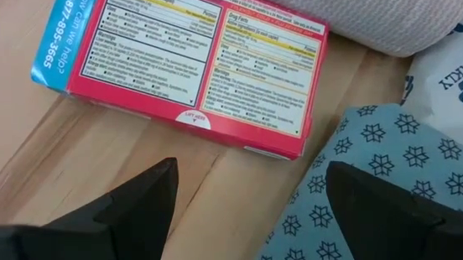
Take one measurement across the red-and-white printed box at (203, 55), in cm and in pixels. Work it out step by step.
Real size ≈ 13.4 cm
Endpoints: (53, 9), (314, 90)
Apparent size = √((314 − 53)² + (90 − 9)²) = 273 px
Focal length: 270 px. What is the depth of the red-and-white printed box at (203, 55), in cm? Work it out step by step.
Depth = focal length × real size ÷ apparent size = 270 × 13.4 ÷ 273 = 13.3 cm
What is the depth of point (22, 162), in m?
0.13
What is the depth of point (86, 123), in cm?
14.0
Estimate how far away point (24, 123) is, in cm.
13.4
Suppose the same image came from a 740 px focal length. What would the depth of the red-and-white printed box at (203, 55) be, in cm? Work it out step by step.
Depth = focal length × real size ÷ apparent size = 740 × 13.4 ÷ 273 = 36.3 cm
